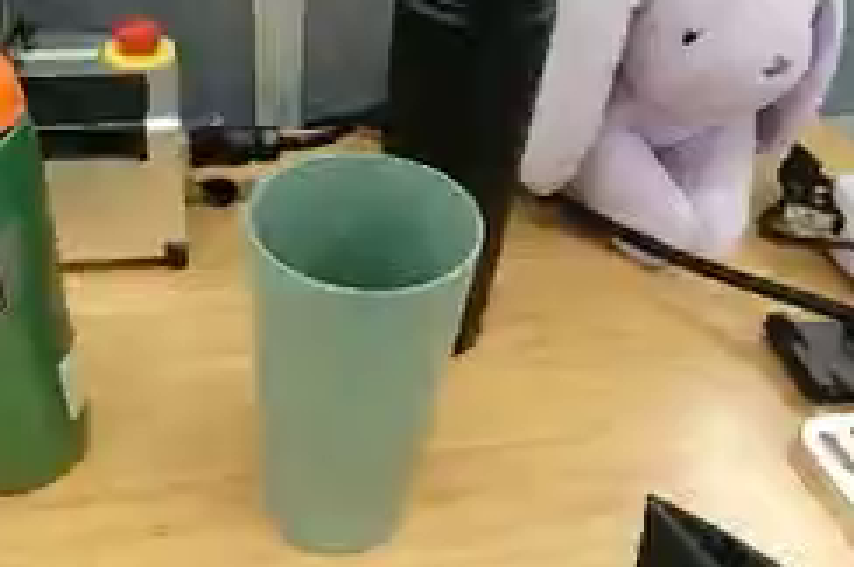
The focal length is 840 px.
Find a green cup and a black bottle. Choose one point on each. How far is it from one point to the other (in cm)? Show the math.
Green cup: at (362, 239), depth ≈ 35.9 cm
Black bottle: at (470, 29), depth ≈ 35.3 cm
Offset in the image plane ≈ 9.9 cm
Depth offset = 35.9 - 35.3 = 0.6 cm
Distance = sqrt(offset in the image plane^2 + depth offset^2) = sqrt(9.9^2 + 0.6^2) = 9.9 cm
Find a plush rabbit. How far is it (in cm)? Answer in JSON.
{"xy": [694, 33], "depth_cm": 48.0}
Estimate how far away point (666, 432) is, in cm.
45.5
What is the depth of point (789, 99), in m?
0.554
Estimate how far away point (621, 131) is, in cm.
54.7
